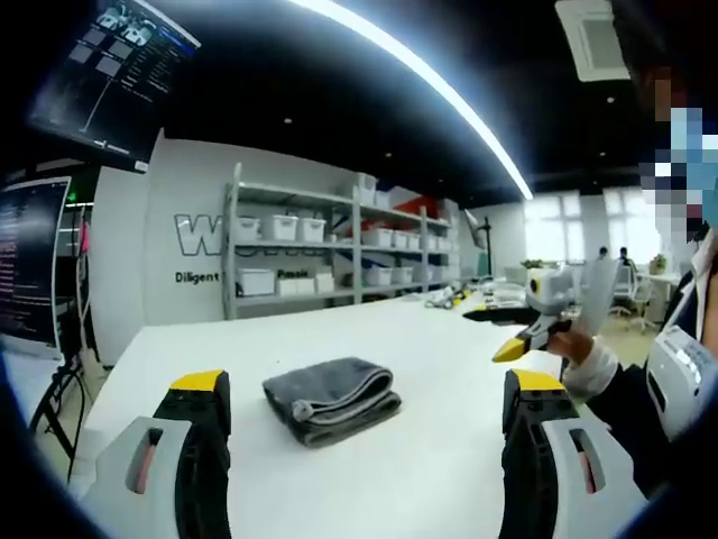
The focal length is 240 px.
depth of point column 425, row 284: 13ft
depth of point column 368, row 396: 1ft
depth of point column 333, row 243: 9ft
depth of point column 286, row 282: 9ft
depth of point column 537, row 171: 12ft
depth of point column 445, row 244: 15ft
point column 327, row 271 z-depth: 10ft
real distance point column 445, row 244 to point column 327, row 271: 9ft
